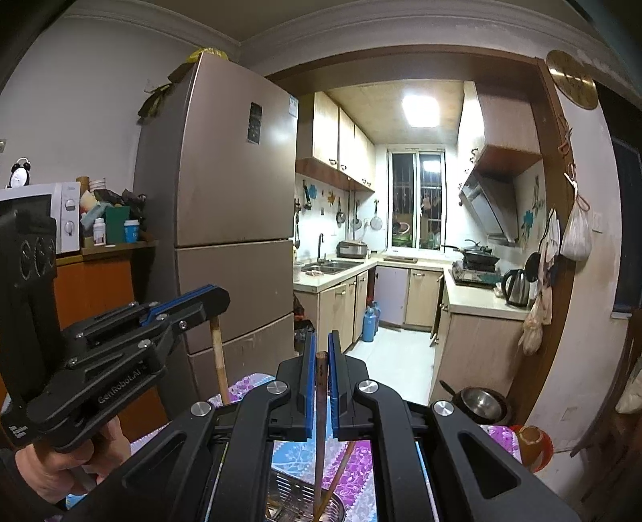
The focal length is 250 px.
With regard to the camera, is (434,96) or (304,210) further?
(304,210)

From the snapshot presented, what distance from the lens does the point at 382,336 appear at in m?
2.611

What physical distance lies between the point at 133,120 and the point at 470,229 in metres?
3.303

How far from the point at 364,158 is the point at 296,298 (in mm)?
1882

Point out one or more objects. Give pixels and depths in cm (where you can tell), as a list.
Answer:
- darker chopstick (320,426)
- orange pot (531,442)
- steel bowl (479,404): 102.4 cm
- tall fridge (224,225): 76.5 cm

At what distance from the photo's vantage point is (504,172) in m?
1.299

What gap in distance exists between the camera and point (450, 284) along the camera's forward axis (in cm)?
163.3

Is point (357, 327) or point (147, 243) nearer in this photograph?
point (147, 243)

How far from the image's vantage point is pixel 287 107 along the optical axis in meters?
0.915

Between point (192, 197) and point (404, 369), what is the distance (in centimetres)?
198.1

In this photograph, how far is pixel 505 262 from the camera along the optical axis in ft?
5.201

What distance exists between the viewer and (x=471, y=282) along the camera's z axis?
5.261 feet

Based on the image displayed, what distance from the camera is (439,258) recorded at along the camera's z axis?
2.834 meters

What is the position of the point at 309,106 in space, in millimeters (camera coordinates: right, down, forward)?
(-76, -1244, 1540)

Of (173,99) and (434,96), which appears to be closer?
(173,99)

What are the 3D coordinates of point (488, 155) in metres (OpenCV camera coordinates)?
(1.013, -0.704, 1.099)

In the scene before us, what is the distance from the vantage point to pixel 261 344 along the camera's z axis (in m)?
0.972

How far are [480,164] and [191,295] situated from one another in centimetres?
178.8
